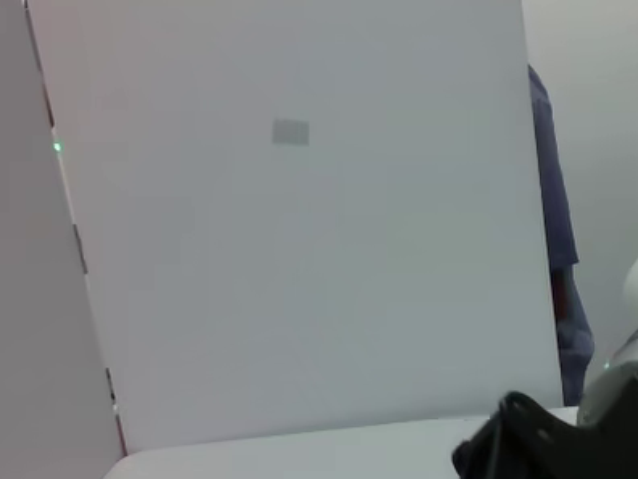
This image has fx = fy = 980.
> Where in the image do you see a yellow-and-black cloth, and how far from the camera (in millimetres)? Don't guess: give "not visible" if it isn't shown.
not visible
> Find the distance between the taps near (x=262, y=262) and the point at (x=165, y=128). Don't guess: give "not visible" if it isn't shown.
not visible
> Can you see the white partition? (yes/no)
Yes
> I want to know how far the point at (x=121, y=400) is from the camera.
Close to 884 millimetres.
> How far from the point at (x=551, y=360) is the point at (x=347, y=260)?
Roughly 198 millimetres.
